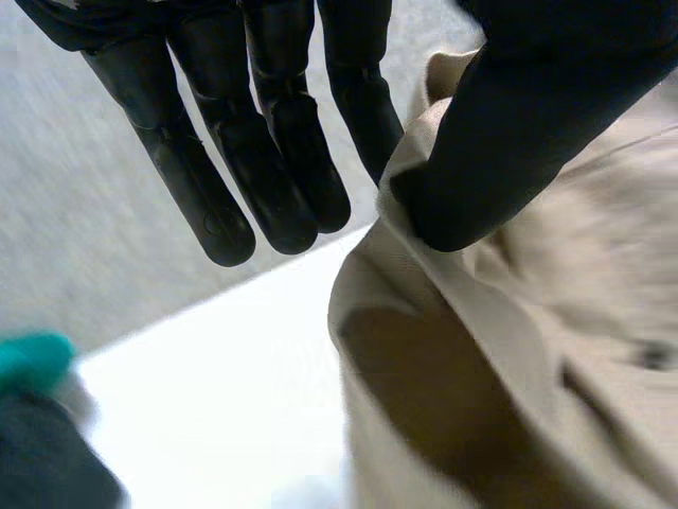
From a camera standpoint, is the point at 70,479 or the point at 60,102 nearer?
the point at 70,479

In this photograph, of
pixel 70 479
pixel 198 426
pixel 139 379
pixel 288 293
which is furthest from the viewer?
pixel 288 293

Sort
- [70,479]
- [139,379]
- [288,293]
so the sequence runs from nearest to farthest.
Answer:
[70,479]
[139,379]
[288,293]

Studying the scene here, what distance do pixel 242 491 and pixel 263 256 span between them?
1.539ft

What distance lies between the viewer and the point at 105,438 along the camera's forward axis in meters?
0.395

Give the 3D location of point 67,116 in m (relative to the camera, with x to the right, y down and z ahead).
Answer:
(-0.364, -0.190, 0.550)

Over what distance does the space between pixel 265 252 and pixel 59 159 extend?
0.324 m

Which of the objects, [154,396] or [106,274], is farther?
[106,274]

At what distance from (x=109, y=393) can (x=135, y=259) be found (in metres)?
0.216

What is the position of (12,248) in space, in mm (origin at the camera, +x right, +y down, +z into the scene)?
(-434, -13, 545)

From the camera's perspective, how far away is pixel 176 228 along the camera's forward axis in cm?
64.3

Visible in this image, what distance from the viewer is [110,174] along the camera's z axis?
587 millimetres

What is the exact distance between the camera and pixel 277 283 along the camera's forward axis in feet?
2.171

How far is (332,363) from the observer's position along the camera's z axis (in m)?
0.404

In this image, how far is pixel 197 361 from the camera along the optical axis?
489 millimetres

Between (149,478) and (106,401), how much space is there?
174 mm

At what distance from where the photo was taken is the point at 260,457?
315 mm

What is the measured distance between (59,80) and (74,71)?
0.022 meters

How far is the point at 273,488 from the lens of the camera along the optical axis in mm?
285

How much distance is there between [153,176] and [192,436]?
404 mm

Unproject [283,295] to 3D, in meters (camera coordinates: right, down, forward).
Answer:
(-0.082, 0.054, 0.603)

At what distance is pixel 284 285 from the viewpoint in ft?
2.102

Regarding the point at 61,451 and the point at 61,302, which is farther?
the point at 61,302
